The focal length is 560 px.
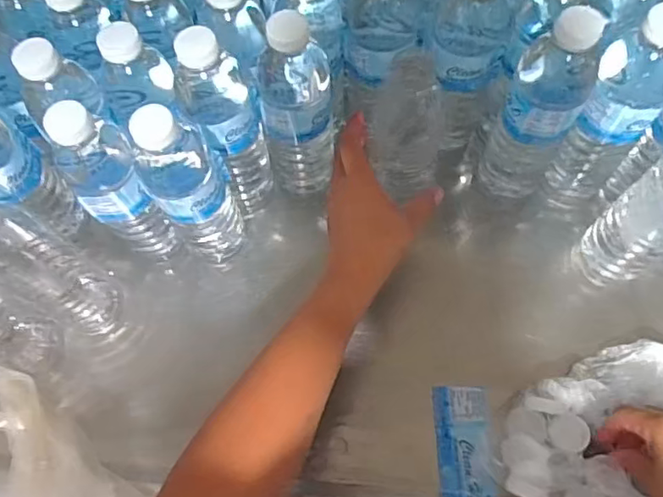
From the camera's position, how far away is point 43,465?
1.400 ft

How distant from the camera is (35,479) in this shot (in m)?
0.417

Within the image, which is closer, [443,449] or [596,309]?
[443,449]

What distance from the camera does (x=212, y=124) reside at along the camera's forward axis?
0.454 m

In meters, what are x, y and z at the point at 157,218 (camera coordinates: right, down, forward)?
(-0.159, -0.026, 0.506)

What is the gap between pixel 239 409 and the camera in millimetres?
352

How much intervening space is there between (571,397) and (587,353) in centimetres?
6.8

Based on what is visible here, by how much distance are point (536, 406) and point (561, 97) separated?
0.253 meters

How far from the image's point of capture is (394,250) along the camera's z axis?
1.411ft

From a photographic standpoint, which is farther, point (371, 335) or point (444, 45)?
point (371, 335)

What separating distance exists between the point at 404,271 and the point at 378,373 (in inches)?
4.33

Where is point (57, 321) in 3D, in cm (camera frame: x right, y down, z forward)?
(-27.2, 7.2, 54.3)

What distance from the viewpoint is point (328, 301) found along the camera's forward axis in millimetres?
403

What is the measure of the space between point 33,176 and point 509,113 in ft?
1.337

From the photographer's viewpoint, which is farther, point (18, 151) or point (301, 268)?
point (301, 268)

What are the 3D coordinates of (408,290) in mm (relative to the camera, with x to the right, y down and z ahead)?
(76, 43, 567)

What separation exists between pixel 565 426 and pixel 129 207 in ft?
1.329

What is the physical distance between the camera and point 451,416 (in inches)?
19.59

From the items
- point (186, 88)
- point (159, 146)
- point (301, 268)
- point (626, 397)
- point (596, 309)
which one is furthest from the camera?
point (301, 268)

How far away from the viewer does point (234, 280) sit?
579 mm

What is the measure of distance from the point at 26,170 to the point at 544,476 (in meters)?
0.494

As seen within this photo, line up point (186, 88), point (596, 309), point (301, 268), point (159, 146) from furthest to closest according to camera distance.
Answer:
point (301, 268) > point (596, 309) > point (186, 88) > point (159, 146)

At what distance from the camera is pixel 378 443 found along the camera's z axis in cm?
49.3
